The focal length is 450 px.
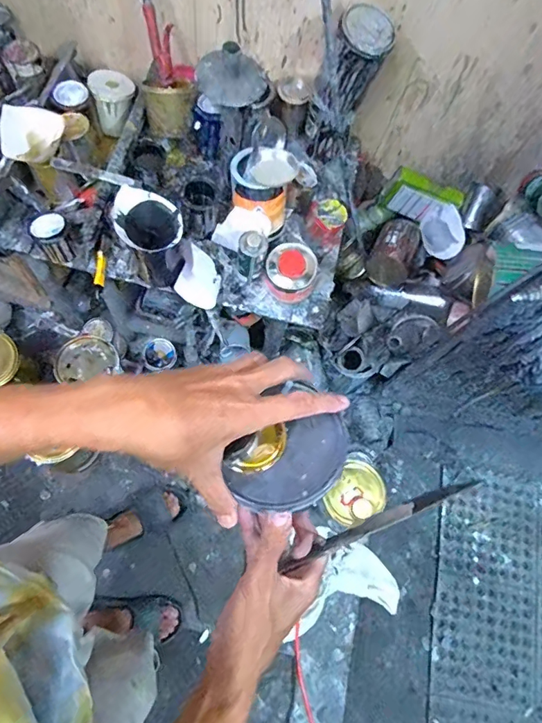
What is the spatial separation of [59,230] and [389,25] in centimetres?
69.1

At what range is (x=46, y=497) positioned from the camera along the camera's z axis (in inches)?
48.42

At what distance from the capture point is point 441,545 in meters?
1.302

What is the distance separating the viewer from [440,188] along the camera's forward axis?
44.71 inches

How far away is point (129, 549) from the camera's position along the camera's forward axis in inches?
46.80

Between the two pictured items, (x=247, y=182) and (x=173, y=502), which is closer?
(x=247, y=182)

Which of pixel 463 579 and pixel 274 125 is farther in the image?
pixel 463 579

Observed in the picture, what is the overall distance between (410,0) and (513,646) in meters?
1.526

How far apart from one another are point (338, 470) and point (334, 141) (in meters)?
0.824

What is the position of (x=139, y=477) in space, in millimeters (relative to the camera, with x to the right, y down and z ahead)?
(-372, 328, 1258)

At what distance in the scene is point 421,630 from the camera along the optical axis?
1220mm

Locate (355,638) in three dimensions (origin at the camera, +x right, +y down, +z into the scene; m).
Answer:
(0.224, 0.737, 1.199)

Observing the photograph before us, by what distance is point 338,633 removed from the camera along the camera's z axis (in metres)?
1.195

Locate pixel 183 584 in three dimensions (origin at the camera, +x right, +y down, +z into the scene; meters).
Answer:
(-0.233, 0.589, 1.177)

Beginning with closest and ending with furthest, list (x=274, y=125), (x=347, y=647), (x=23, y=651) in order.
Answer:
1. (x=23, y=651)
2. (x=274, y=125)
3. (x=347, y=647)

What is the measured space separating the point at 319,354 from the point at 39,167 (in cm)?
81.7

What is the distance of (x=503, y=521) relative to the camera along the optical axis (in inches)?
52.77

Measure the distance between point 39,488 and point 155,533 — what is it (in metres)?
0.349

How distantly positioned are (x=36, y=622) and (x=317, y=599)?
83.9 cm

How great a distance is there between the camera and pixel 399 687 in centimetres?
117.3

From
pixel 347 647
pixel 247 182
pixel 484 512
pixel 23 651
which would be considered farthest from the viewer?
pixel 484 512

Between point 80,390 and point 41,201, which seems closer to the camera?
point 80,390

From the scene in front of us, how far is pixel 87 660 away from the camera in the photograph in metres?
0.686
